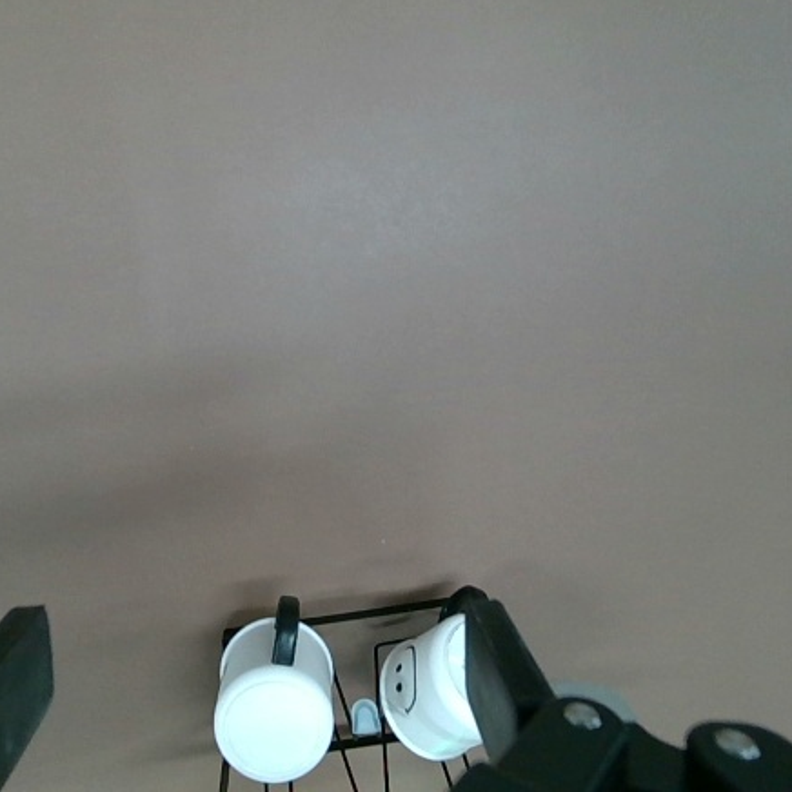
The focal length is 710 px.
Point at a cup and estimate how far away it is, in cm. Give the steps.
Position in the image: (275, 709)
Edge pixels: (220, 689), (329, 689)
Apparent size = 329 − 220 = 109 px
Physical size ≈ 8.1 cm
Depth = focal length × physical size ÷ apparent size = 710 × 8.1 ÷ 109 = 52.8 cm
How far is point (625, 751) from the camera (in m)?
0.10
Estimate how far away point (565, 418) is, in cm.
63.2
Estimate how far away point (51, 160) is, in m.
0.59
